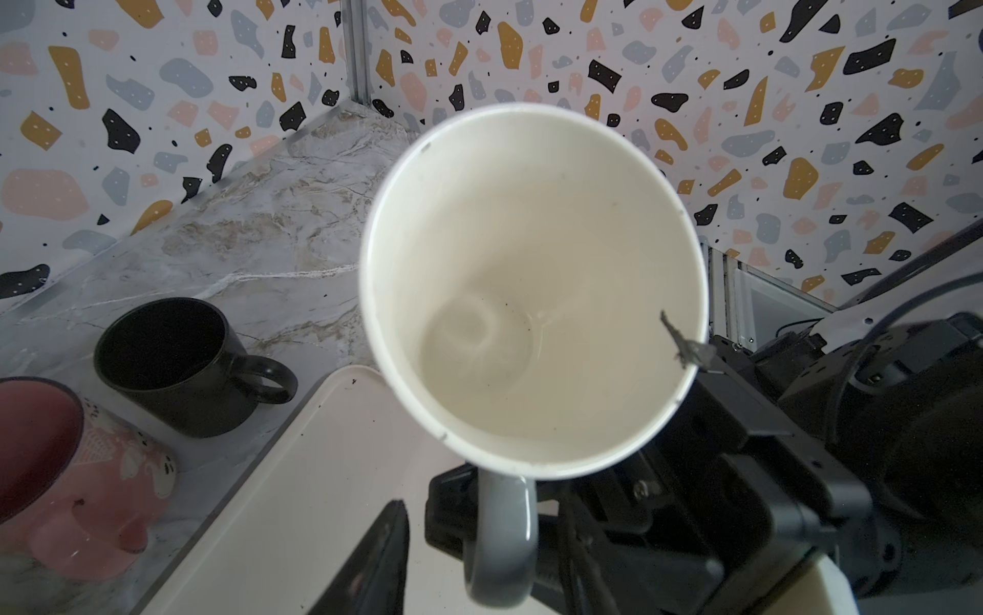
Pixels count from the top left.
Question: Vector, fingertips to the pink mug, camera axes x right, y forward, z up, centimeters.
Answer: (-23.9, 11.3, -3.5)

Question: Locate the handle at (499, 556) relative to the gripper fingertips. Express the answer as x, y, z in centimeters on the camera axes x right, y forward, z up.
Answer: (0.4, -1.3, 0.0)

